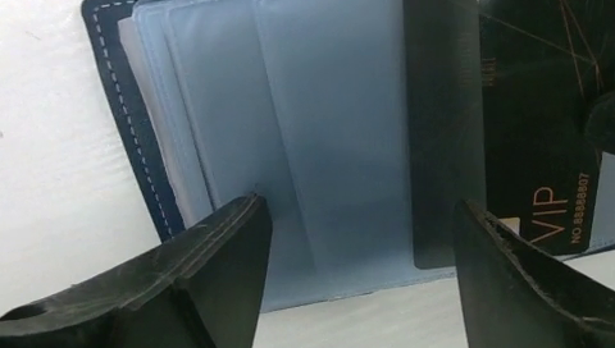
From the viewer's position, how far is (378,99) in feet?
0.483

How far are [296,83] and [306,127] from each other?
1.3 centimetres

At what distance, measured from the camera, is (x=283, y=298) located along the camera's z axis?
179 mm

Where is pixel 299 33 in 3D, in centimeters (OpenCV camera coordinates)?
(-0.2, -3.6, 14.1)

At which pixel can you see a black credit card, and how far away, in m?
(543, 106), 0.144 m

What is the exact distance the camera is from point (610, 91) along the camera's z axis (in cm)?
13.1

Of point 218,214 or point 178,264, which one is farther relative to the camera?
point 218,214

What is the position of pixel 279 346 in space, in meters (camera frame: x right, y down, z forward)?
(-0.009, 0.058, 0.194)

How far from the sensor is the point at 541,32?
0.445ft

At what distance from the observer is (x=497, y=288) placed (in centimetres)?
8.3

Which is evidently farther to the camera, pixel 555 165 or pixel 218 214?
pixel 555 165

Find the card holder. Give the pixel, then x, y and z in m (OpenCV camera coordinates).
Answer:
[210, 74], at (-0.025, -0.026, 0.147)

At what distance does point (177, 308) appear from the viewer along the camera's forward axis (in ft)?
0.286

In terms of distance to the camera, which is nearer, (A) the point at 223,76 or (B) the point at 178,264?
(B) the point at 178,264

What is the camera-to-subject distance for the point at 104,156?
16.0 centimetres

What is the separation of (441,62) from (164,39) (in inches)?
2.77

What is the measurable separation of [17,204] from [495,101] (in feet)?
0.444

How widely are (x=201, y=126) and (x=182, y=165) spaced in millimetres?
13

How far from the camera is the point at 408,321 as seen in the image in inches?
7.51
